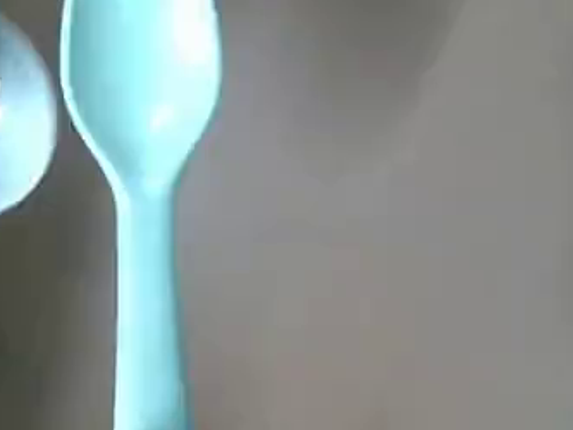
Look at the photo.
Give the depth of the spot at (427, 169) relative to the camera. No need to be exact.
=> 15in
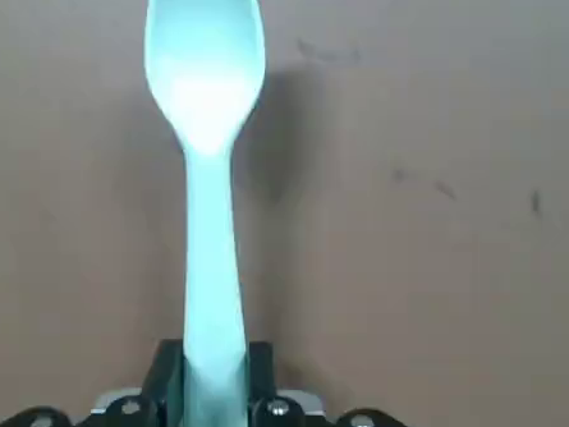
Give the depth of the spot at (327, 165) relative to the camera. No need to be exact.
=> 6in
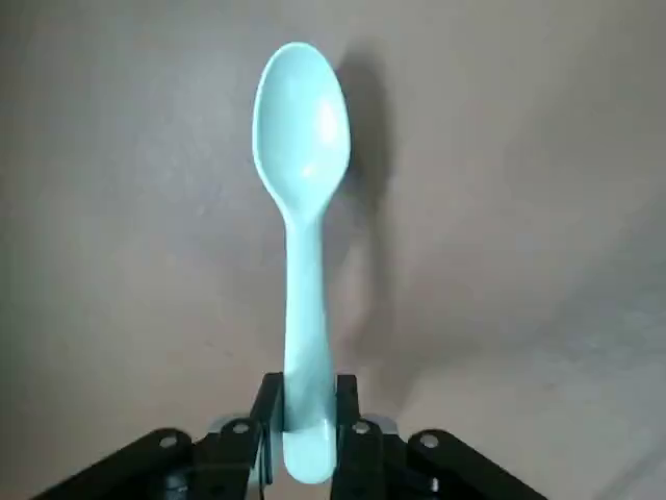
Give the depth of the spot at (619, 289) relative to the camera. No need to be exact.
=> 6in
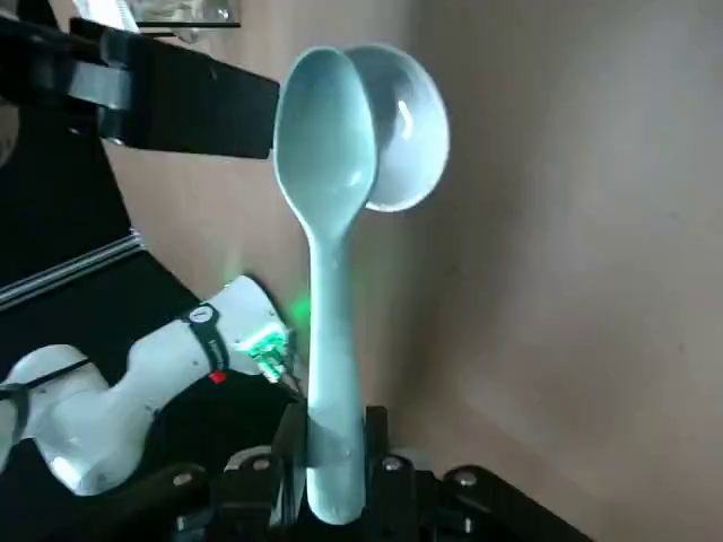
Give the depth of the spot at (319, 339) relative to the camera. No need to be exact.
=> 6in
